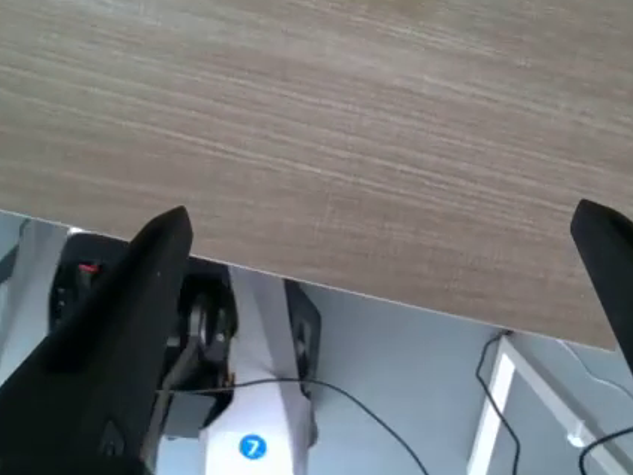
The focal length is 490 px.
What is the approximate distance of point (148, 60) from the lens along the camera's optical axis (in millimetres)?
273

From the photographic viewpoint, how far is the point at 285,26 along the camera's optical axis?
0.270m

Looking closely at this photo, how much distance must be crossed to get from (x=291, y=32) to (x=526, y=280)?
0.201m

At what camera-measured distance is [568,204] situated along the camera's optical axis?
0.938ft

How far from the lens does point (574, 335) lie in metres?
0.287

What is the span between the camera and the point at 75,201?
284 mm

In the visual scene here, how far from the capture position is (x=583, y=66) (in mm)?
275

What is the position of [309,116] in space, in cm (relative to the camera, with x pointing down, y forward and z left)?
(-6.8, 27.7, 0.4)

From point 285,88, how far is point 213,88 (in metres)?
0.040

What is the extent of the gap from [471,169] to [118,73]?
207mm

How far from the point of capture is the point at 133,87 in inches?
10.84

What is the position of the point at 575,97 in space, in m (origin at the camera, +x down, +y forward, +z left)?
(-0.082, 0.278, -0.153)

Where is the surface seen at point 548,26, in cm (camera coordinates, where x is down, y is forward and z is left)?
(-12.0, 27.0, -13.2)

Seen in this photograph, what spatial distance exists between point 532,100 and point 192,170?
7.90 inches

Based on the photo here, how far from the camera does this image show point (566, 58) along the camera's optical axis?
274 millimetres

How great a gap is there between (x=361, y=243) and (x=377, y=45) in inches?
4.44

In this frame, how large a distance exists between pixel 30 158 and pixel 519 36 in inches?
11.22

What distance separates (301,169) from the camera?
0.923 ft
